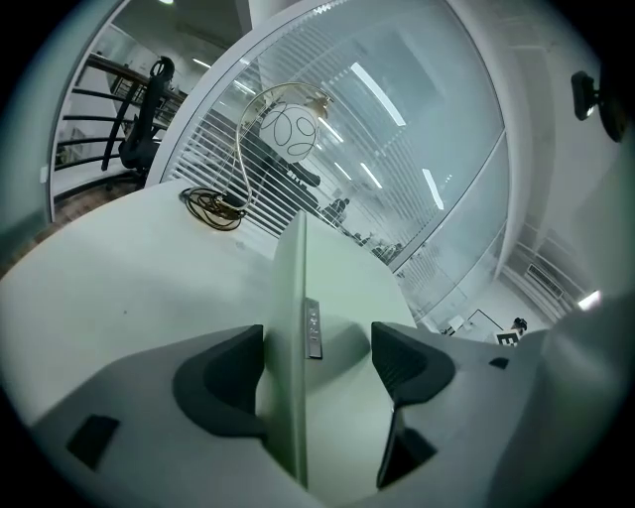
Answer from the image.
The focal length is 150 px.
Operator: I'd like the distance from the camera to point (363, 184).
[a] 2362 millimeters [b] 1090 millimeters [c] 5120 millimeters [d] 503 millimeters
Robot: [d]
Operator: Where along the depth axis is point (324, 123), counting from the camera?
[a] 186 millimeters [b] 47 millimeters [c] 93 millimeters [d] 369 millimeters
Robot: [d]
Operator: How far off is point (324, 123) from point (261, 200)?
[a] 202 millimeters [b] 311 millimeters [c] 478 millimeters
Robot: [b]
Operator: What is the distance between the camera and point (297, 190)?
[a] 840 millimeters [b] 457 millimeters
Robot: [b]
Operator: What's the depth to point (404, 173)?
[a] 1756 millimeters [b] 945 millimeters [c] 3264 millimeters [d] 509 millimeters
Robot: [d]
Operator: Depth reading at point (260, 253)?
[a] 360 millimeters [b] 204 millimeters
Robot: [a]
